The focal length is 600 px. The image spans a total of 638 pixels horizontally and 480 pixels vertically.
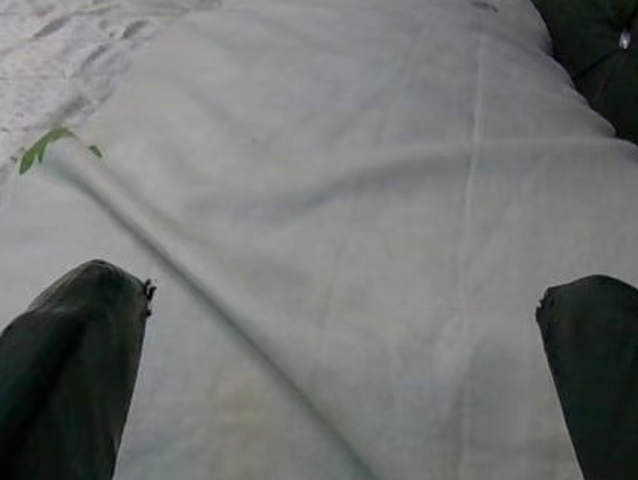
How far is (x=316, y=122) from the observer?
0.780 ft

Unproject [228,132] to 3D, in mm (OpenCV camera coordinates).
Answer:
(-35, -42, 237)

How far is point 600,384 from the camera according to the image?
85 mm

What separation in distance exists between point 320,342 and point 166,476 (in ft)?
0.185

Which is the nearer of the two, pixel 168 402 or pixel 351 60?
pixel 168 402

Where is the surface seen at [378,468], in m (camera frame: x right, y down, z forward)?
(0.014, 0.056, 0.144)

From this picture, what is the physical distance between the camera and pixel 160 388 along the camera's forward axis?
0.553ft

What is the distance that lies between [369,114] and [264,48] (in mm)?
88

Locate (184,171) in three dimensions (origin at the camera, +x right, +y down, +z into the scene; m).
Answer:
(-0.049, -0.025, 0.221)

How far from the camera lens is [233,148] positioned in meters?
0.227

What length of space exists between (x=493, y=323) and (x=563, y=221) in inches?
2.27

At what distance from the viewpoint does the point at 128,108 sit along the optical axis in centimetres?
27.5

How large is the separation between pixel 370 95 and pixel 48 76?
1.582ft

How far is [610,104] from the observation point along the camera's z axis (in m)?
0.449

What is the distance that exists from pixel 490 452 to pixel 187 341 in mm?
88

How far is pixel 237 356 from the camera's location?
0.167 metres

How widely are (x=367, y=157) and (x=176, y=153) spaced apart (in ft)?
0.241

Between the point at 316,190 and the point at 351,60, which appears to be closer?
the point at 316,190

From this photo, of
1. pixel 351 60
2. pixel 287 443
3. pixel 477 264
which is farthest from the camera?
pixel 351 60

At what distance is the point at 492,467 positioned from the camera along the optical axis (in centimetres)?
13.9

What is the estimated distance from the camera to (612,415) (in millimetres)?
82

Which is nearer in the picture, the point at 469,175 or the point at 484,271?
the point at 484,271

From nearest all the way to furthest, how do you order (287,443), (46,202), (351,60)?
(287,443) < (46,202) < (351,60)
